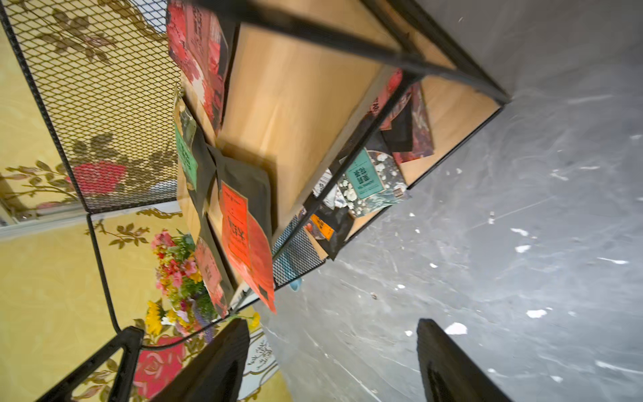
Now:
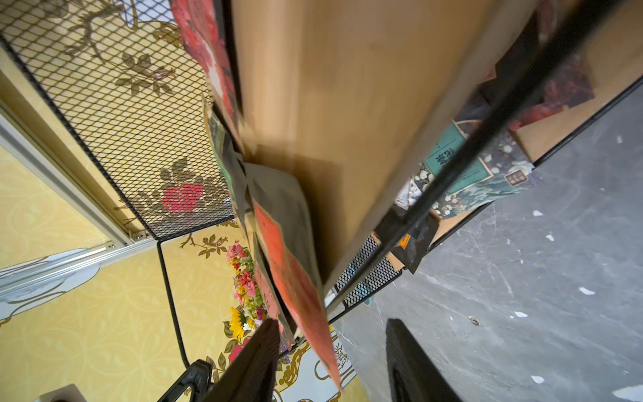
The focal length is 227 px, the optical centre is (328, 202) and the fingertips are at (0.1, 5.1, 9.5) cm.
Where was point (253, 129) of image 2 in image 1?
[228, 134]
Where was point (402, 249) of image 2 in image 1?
[326, 241]
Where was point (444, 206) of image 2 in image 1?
[357, 208]
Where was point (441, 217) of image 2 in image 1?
[355, 216]
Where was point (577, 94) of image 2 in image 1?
[427, 150]
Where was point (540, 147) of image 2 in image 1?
[411, 177]
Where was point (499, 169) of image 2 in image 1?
[389, 186]
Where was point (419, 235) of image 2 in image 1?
[340, 230]
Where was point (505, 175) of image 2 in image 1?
[392, 190]
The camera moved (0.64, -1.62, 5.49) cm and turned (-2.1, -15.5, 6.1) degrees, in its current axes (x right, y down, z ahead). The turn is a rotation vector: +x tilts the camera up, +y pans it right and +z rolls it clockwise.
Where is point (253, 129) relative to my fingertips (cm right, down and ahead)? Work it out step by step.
Same point in image 1: (228, 134)
Lens distortion: small
With the camera's turn undone = (228, 134) rotated by (2.1, 15.5, -6.1) degrees = (288, 138)
Shift in x = 288 - 253 = 35 px
Pixels from centre = 288 - 328 = -40 px
Depth = (focal length * move right - pixels from centre * move ahead) / shift = (227 * 0.64 - (-40) * 5.49) / 35 = (145.28 - (-219.6)) / 35 = 364.88 / 35 = 10.4 cm
Right of the camera ≈ -3.4 cm
Down from the camera ≈ -3.1 cm
From the fingertips = (right, down, depth) - fingertips = (-3.4, -3.1, 10.4) - (0.1, 5.1, 9.5) = (-3.5, -8.2, 0.9) cm
Between the fingers? no
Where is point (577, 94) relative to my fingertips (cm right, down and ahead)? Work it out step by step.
Same point in image 1: (427, 150)
Lens distortion: small
With the camera's turn undone = (427, 150) rotated by (2.1, 15.5, -6.1) degrees = (505, 115)
Shift in x = 505 - 577 = -72 px
Pixels from centre = 505 - 328 = 177 px
Depth = (focal length * move right - pixels from centre * move ahead) / shift = (227 * 0.64 - 177 * 5.49) / (-72) = (145.28 - 971.73) / (-72) = -826.45 / (-72) = 11.5 cm
Right of the camera ≈ 12.7 cm
Down from the camera ≈ -5.1 cm
From the fingertips = (right, down, depth) - fingertips = (12.7, -5.1, 11.5) - (0.1, 5.1, 9.5) = (12.6, -10.2, 2.0) cm
Between the fingers? no
